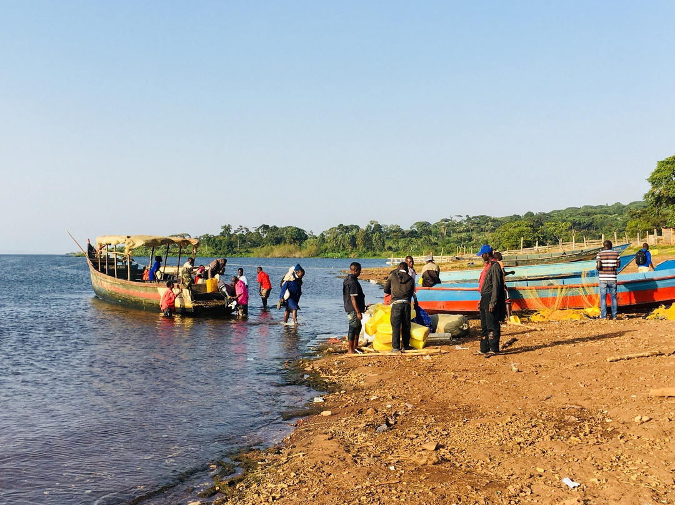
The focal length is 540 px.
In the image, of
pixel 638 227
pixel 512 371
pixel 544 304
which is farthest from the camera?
pixel 638 227

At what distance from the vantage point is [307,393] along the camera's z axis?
889cm

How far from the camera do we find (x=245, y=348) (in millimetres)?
13789

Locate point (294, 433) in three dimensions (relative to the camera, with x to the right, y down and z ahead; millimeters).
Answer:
(-540, 2282, 6762)

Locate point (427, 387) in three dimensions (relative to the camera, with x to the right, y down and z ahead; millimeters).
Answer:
(1338, 2009, 7996)

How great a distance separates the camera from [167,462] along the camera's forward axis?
6141mm

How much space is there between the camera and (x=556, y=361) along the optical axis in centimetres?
857

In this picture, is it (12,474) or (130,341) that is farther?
(130,341)

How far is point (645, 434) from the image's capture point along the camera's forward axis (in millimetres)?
5047

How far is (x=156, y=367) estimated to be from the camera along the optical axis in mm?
11812

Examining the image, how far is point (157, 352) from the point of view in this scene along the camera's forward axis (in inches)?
539

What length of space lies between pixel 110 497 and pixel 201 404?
329 cm

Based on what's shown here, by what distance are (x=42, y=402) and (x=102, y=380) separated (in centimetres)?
168

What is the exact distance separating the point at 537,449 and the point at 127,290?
72.8 ft

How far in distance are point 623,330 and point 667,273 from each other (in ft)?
15.3

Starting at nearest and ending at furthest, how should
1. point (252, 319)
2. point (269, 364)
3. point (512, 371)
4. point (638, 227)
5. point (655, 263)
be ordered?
1. point (512, 371)
2. point (269, 364)
3. point (252, 319)
4. point (655, 263)
5. point (638, 227)

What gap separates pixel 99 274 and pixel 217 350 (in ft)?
54.7

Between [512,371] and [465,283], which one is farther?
[465,283]

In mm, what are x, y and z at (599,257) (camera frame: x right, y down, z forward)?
(6304, 113, 12922)

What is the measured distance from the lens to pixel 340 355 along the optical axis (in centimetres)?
1135

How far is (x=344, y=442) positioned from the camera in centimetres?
594

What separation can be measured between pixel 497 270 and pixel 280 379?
4453 mm

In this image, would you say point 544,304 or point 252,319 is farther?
point 252,319
